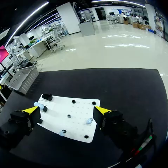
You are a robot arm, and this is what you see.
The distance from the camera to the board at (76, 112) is 25.8 cm.
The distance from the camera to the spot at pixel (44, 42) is 307.0 cm.
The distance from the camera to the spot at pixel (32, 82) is 45.3 cm.
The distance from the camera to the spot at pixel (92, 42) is 249.3 cm.
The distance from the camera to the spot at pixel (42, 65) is 230.8 cm.
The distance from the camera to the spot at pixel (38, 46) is 281.0 cm.
